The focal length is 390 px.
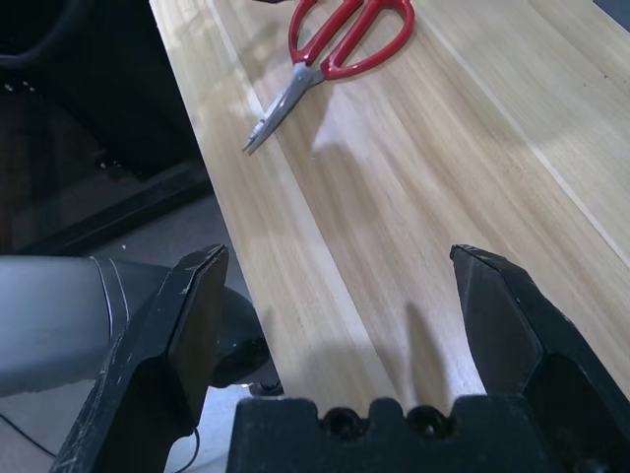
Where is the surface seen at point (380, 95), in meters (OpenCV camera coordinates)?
(0.049, -0.097, 0.272)

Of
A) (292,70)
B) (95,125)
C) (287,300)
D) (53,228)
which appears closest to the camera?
(287,300)

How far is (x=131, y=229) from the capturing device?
0.97 m

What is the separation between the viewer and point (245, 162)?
0.883 feet

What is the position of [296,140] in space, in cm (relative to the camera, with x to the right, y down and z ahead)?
(-0.9, -6.5, 26.9)

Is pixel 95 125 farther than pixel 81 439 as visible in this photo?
Yes

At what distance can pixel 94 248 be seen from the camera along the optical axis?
976 millimetres

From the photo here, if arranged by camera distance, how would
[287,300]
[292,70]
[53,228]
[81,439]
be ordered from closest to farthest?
[81,439] < [287,300] < [292,70] < [53,228]

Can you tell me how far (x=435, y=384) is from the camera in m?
0.19

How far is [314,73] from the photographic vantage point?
11.18 inches

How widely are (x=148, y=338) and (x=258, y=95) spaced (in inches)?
9.59

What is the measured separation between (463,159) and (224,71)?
19.2 centimetres

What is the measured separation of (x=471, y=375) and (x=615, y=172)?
141 mm

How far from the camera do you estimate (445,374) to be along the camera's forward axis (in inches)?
7.62

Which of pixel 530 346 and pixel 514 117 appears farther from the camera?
pixel 514 117

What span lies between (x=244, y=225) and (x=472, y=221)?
0.448 ft

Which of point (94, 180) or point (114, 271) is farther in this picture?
point (94, 180)

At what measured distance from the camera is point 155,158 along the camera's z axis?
984 mm

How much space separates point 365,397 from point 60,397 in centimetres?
99.8

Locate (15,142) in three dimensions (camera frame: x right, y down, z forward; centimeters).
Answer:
(-91.6, -28.8, 121.0)

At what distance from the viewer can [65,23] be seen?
2.027ft

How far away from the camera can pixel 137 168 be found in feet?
3.26

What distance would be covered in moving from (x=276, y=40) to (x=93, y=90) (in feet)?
2.02
